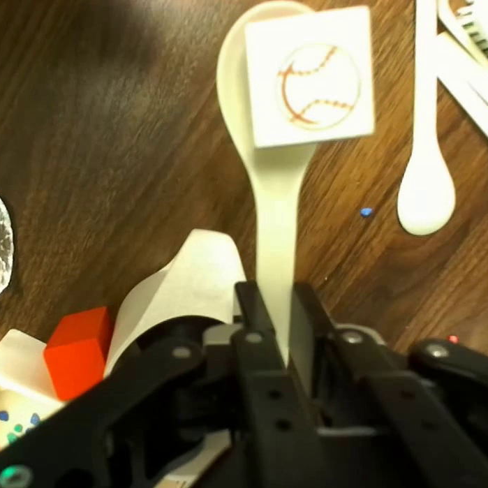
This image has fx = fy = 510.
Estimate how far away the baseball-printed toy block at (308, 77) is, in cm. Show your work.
Physical size ≈ 3.0 cm
Edge pixels: (249, 83), (371, 71)
Size in the image = √((371 − 249)² + (83 − 71)²) = 123 px
Depth = focal length × physical size / size in the image = 510 × 3.0 / 123 = 12.4 cm
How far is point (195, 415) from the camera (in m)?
0.121
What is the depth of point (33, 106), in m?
0.297
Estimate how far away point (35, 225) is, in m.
0.311
